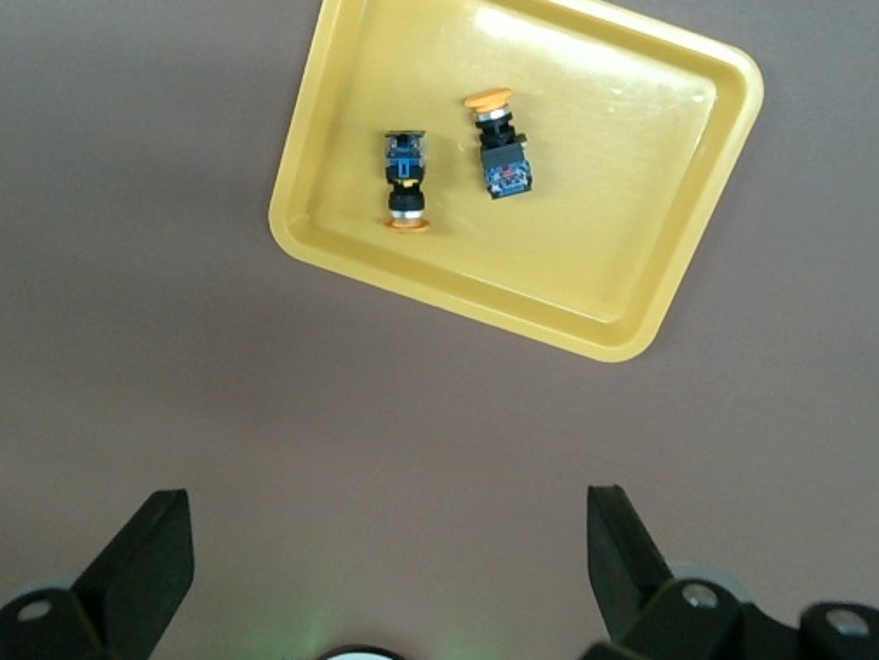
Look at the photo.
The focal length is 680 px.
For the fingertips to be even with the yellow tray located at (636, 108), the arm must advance 37.6cm.
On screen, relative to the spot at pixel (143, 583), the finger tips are higher.
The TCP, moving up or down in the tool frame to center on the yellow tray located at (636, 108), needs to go 12.8cm up.
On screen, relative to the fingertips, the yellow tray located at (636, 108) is higher.
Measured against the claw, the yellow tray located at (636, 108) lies right.
